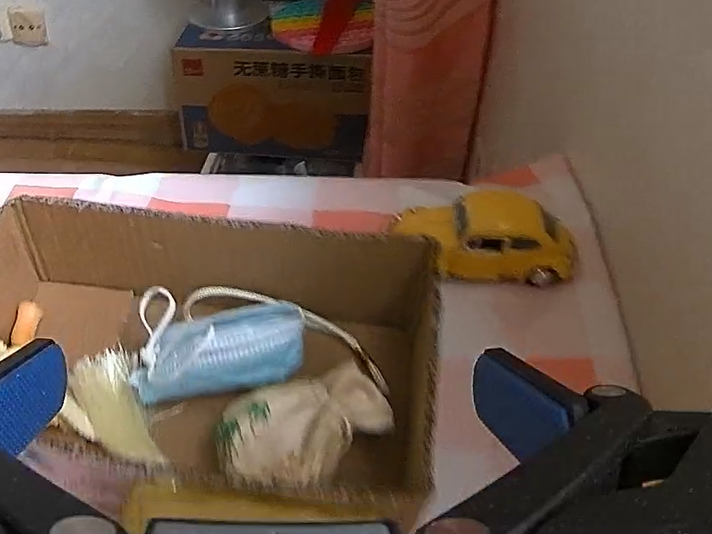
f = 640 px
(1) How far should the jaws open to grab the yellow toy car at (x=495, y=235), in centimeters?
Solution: 5.3
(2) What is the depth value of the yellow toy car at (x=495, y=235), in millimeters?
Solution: 343
